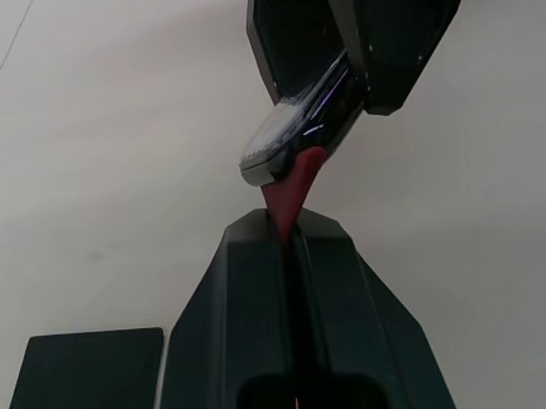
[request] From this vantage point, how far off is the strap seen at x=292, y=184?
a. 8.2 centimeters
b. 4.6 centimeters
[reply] a.
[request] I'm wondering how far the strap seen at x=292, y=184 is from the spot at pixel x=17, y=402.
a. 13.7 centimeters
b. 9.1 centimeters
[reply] a.
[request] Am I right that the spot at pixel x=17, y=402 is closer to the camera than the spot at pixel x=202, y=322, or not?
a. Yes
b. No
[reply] b.
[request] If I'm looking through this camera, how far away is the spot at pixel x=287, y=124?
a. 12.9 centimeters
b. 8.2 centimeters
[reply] b.
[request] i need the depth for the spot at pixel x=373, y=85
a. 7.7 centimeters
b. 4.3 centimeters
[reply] a.
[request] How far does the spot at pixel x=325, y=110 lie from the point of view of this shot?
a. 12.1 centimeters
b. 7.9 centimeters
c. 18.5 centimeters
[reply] b.
